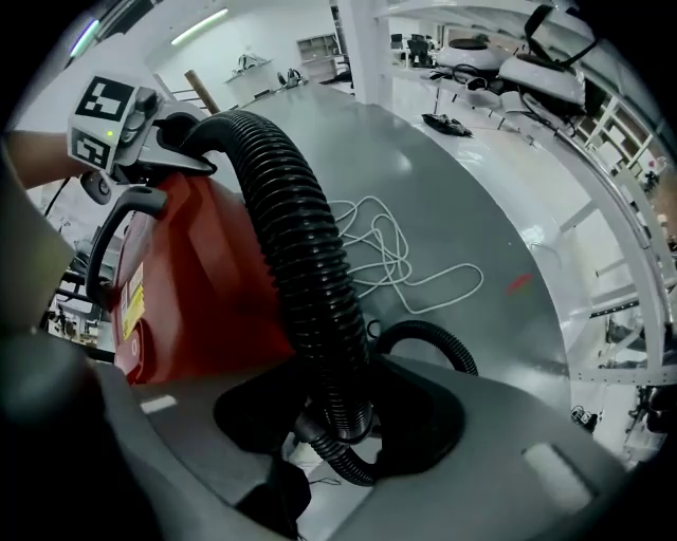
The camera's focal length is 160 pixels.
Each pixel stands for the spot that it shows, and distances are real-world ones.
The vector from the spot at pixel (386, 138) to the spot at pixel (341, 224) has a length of 24.8 inches.
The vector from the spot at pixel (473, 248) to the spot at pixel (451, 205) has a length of 7.3 inches.
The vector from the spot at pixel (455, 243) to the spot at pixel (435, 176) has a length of 12.8 inches.
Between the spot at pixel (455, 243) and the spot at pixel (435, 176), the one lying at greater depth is the spot at pixel (435, 176).
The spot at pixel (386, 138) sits 27.5 inches from the camera.
